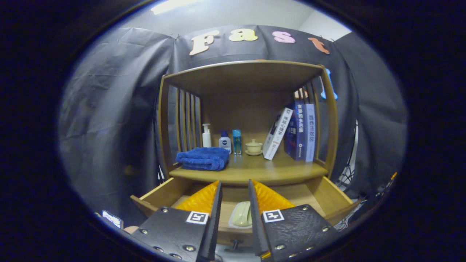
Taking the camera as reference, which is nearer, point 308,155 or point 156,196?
point 156,196

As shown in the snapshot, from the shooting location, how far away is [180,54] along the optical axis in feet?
2.275

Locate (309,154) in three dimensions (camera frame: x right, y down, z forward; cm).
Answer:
(28.1, 8.1, 39.3)

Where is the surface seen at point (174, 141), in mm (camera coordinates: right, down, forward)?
(-423, 43, 734)

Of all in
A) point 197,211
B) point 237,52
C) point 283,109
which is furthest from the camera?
point 237,52

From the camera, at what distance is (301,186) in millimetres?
394

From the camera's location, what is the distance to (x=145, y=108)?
1.974 feet

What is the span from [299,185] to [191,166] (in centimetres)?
43.5

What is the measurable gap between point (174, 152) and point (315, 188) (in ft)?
2.733

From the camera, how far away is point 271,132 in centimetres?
54.0

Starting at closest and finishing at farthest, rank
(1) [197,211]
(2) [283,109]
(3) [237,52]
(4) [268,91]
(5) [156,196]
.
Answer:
(1) [197,211] → (5) [156,196] → (2) [283,109] → (4) [268,91] → (3) [237,52]

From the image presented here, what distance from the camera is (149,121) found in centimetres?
65.6

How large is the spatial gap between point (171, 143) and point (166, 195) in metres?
0.518

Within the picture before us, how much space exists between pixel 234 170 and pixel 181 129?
1.046ft

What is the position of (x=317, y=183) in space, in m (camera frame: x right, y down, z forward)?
(0.280, 0.189, 0.303)

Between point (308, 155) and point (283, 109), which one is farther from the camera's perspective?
point (283, 109)

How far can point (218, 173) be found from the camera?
1.208 ft

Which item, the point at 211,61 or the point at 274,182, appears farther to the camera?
the point at 211,61

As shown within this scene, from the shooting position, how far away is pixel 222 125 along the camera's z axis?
655 millimetres

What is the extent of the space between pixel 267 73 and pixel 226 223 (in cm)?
56.8

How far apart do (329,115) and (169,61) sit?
1.146 metres

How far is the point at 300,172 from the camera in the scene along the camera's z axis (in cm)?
31.7

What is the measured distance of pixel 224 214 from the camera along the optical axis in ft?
0.930
